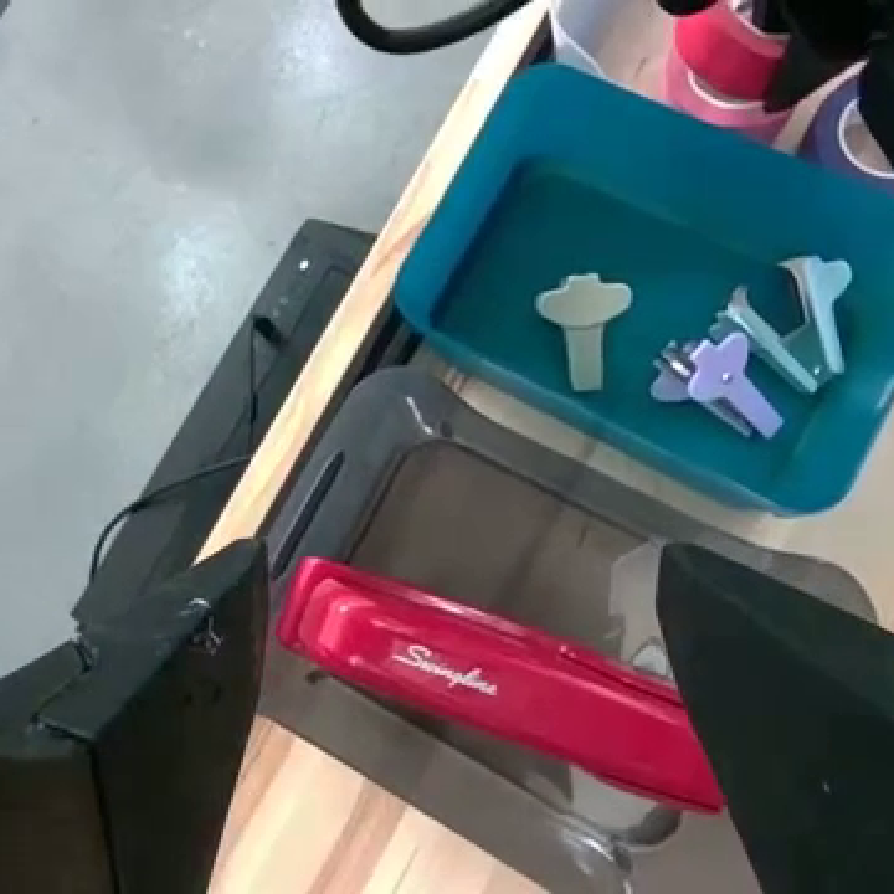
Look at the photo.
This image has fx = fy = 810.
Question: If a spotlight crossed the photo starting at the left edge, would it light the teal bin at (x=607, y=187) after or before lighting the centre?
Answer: after

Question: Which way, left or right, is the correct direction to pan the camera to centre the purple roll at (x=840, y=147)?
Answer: right

